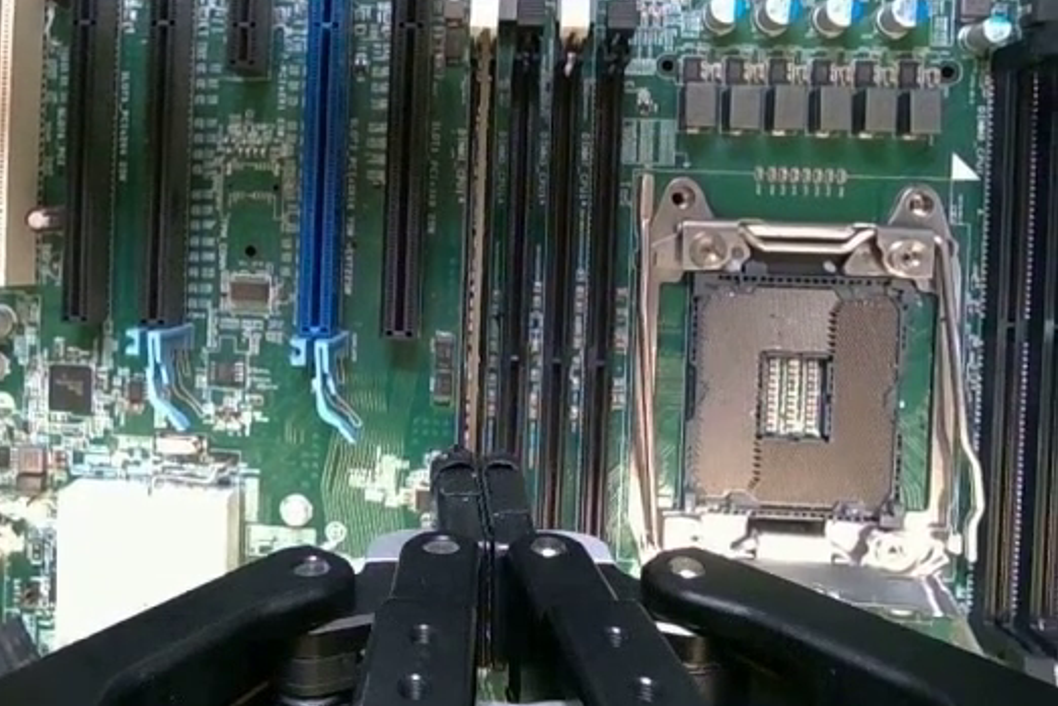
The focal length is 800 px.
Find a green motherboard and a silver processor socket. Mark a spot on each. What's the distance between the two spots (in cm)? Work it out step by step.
Green motherboard: pixel (252, 291), depth ≈ 20.4 cm
Silver processor socket: pixel (809, 372), depth ≈ 19.1 cm
Offset across the image ≈ 13.8 cm
Depth offset = 20.4 − 19.1 = 1.3 cm
Distance = √(offset across the image² + depth offset²) = √(13.8² + 1.3²) = 13.9 cm
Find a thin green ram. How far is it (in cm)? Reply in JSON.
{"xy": [479, 252], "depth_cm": 19.6}
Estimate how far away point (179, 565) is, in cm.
20.1
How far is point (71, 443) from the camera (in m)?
0.208
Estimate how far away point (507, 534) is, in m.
0.123
